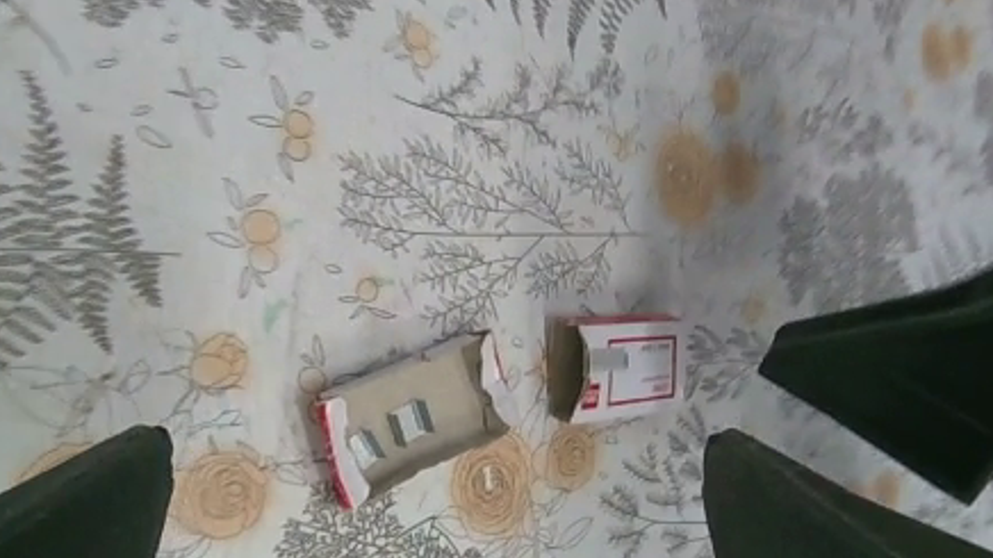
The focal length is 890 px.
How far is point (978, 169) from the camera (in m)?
0.599
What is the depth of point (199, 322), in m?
0.263
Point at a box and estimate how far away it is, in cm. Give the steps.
Pixel: (395, 422)
Endpoints: (393, 365), (434, 464)
Apparent span = sqrt((434 - 393)**2 + (464 - 365)**2) = 107 px
Physical span ~ 3.8 cm
Distance from the camera = focal length * physical span / apparent span = 890 * 3.8 / 107 = 31.6 cm
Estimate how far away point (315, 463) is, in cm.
28.6
